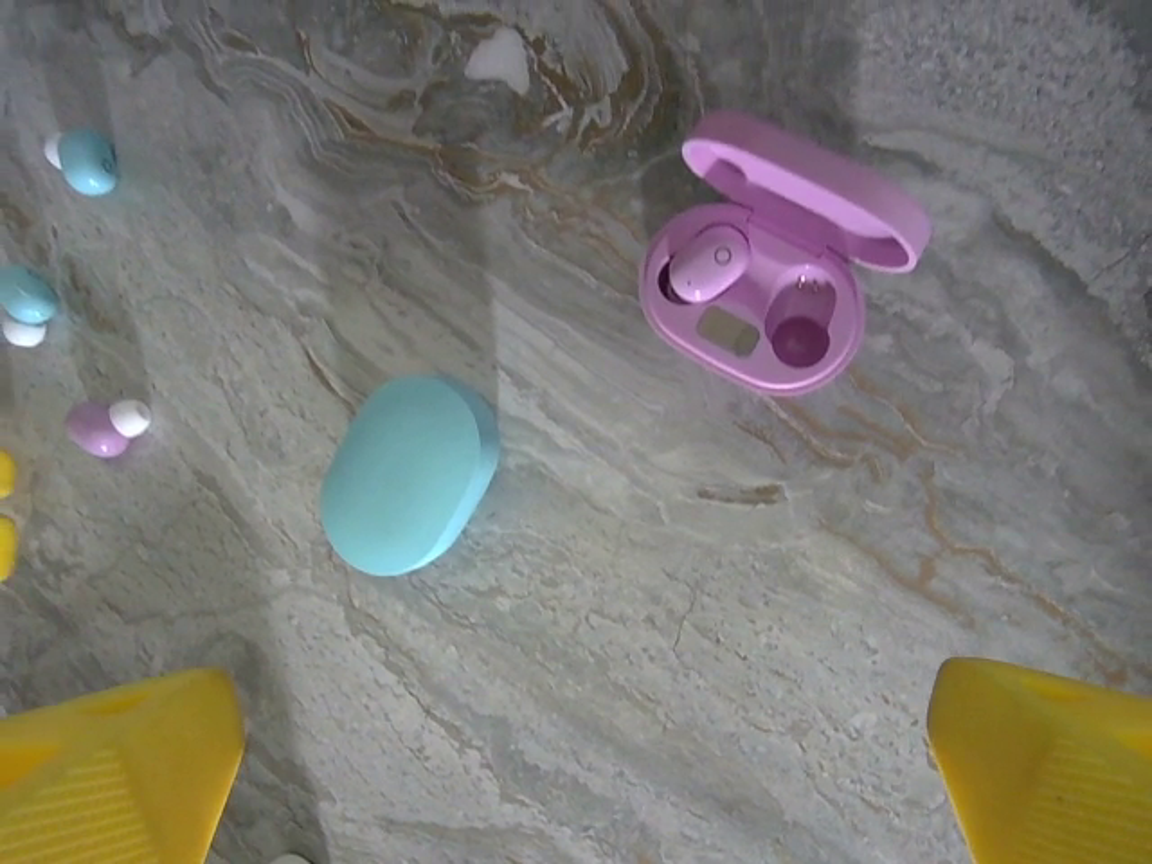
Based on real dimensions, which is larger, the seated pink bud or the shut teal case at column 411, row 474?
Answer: shut teal case
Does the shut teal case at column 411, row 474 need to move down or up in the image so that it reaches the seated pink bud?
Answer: up
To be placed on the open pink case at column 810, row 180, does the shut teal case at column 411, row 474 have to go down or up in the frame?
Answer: up
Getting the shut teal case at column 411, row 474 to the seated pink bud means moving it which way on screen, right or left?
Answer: right
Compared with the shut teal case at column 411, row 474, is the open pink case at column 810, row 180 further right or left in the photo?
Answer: right
